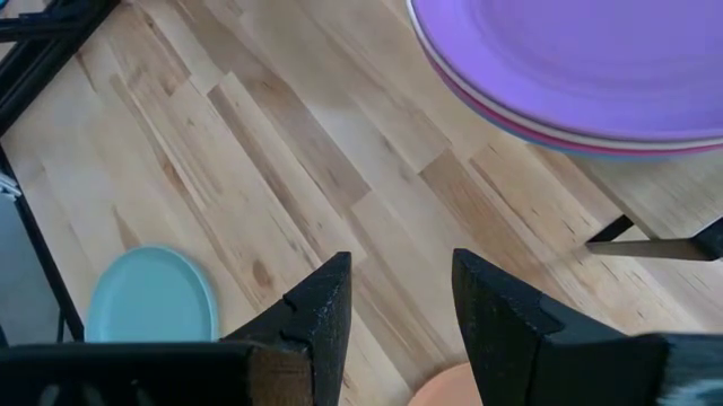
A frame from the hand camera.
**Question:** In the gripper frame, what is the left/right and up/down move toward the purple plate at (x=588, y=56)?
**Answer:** 3.3 inches right, 2.4 inches up

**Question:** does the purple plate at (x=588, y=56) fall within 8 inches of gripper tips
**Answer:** Yes

